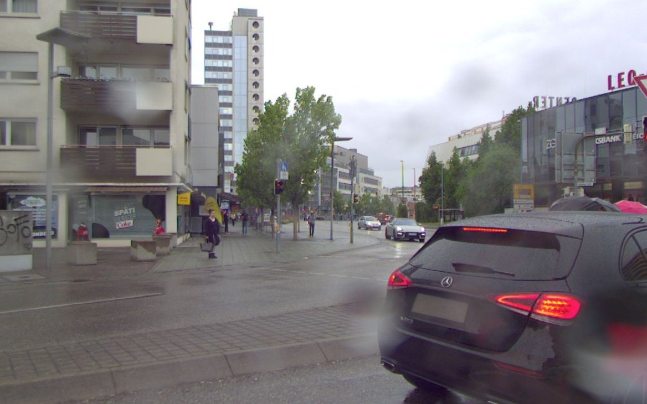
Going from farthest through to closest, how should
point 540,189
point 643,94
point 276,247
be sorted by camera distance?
point 540,189
point 276,247
point 643,94

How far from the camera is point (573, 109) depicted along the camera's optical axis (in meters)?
12.4

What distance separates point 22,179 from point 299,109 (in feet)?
54.6

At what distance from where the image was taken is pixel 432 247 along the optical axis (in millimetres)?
3691

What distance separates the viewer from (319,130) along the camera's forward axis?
112ft

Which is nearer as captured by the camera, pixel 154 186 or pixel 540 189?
pixel 154 186

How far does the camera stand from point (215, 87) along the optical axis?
33850mm

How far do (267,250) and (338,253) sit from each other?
2515mm

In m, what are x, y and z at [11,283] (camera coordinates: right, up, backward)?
(-7.98, -2.01, -13.34)

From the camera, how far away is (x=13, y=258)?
1345 centimetres

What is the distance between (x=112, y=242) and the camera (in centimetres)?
2289

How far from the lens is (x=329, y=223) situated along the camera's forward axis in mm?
34400

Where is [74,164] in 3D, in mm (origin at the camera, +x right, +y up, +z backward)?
(-10562, 1533, -22285)

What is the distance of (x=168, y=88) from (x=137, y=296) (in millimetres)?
8726

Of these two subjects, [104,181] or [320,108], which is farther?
[320,108]

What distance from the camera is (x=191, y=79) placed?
33.3 meters

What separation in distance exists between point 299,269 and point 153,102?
1382 centimetres

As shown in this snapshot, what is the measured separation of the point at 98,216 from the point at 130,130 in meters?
7.67

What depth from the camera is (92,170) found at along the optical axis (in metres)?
22.8

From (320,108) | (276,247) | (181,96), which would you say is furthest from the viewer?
(320,108)

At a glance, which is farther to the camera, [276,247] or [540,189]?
[540,189]

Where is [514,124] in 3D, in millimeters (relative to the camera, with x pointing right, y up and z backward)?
(21405, 8414, -63601)

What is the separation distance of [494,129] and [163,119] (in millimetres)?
61705
